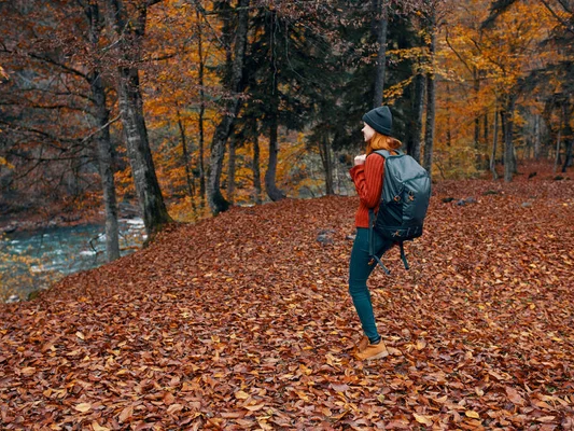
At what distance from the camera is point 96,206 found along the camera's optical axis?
1390cm

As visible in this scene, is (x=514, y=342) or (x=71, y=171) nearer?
(x=514, y=342)

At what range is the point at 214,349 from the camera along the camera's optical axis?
15.5ft

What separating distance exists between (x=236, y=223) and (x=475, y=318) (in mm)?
6981

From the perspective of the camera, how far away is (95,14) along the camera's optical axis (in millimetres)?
12337

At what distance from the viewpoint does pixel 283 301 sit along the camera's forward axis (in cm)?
621

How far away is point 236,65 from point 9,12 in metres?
6.18

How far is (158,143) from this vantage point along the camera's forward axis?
1025 inches

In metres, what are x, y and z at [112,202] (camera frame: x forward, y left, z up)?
(12.93, 5.44, 0.42)

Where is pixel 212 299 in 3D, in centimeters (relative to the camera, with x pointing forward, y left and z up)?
(648, 116, -130)

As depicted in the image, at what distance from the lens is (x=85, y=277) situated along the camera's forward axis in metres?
10.1

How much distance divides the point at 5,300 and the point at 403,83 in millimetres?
17364

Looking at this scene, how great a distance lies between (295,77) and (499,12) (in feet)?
23.8

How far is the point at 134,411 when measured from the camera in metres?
3.51

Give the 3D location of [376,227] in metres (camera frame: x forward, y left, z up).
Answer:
(3.76, -0.80, -0.11)

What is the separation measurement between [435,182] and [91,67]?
15275 mm

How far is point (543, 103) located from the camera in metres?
26.6

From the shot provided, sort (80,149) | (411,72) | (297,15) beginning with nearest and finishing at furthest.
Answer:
(297,15) → (80,149) → (411,72)

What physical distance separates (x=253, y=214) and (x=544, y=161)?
32.8 metres

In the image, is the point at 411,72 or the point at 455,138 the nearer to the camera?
the point at 411,72

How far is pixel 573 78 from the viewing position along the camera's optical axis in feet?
45.0

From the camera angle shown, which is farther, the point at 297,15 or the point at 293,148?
the point at 293,148

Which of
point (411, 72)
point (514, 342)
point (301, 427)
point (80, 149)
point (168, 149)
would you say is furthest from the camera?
point (168, 149)
